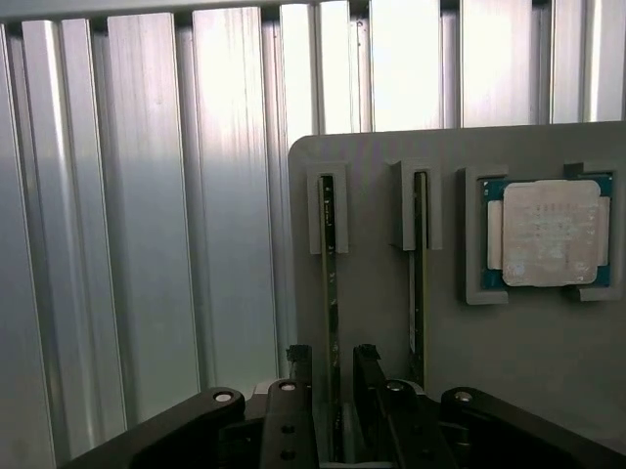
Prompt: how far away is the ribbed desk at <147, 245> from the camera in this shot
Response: 183 mm

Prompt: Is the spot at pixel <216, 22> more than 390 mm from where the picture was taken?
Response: no

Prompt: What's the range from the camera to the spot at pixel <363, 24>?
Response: 172 mm

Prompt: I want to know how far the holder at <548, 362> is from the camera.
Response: 173 mm

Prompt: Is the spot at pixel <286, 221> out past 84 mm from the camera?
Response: yes

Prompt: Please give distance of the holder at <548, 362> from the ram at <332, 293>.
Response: 105 mm

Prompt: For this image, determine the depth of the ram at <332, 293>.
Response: 161 mm

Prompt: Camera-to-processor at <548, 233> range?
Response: 154 mm

